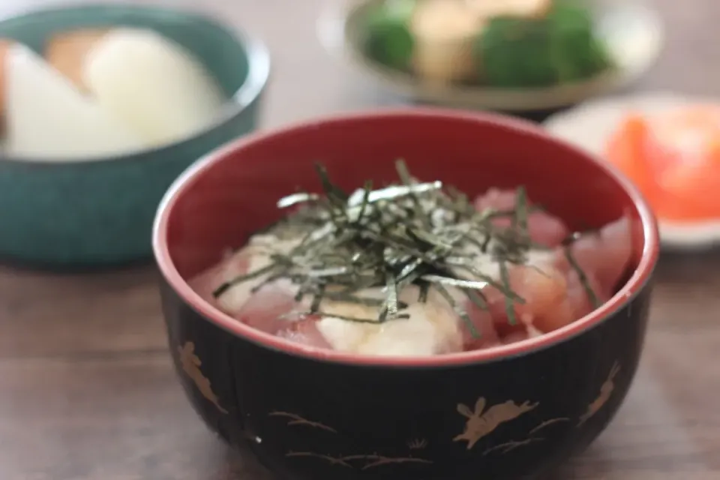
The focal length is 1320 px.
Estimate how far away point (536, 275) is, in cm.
31.8
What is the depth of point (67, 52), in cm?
43.4
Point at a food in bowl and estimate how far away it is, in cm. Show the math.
Pixel: (417, 269)
Edge pixels: (195, 281), (627, 263)
Size in pixels = sqrt((627 - 195)^2 + (281 - 263)^2) = 432 px
True size: about 10.6 cm
Distance from the camera = focal length * true size / size in pixels = 1320 * 10.6 / 432 = 32.4 cm
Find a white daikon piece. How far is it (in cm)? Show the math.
Pixel: (152, 84)
Edge pixels: (91, 51), (212, 120)
Size in pixels = sqrt((212 - 91)^2 + (120 - 51)^2) = 139 px
True size: about 4.5 cm
Distance from the camera = focal length * true size / size in pixels = 1320 * 4.5 / 139 = 42.7 cm
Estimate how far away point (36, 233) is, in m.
0.383
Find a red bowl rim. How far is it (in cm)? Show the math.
Pixel: (430, 359)
Edge pixels: (152, 243), (658, 254)
Size in pixels = sqrt((658 - 152)^2 + (254 - 243)^2) = 506 px
True size: about 11.3 cm
Distance from the camera = focal length * true size / size in pixels = 1320 * 11.3 / 506 = 29.5 cm
